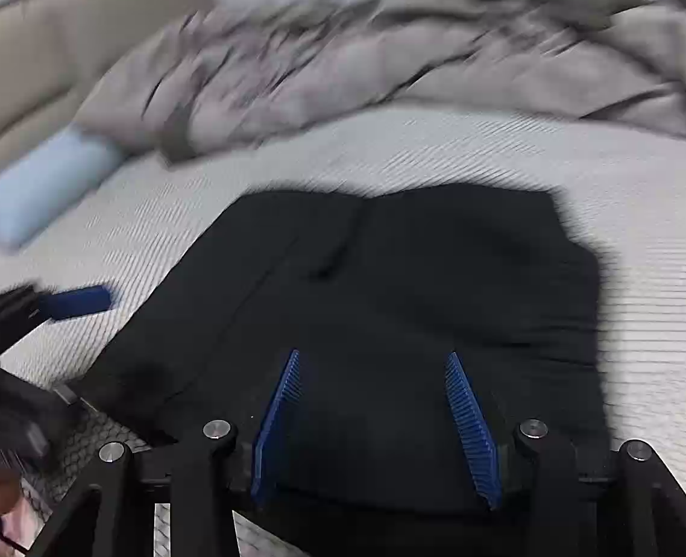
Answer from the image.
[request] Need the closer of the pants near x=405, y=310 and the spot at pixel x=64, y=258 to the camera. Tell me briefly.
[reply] It looks like the pants near x=405, y=310 is nearer.
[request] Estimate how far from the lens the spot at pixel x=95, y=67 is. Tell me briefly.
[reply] Around 114.5 centimetres.
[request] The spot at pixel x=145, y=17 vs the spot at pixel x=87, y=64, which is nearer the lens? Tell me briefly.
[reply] The spot at pixel x=87, y=64, by the look of it.
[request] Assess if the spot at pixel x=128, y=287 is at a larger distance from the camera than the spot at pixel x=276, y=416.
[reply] yes
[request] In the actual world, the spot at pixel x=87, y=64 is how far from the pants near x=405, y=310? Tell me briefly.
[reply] Close to 171.6 centimetres.
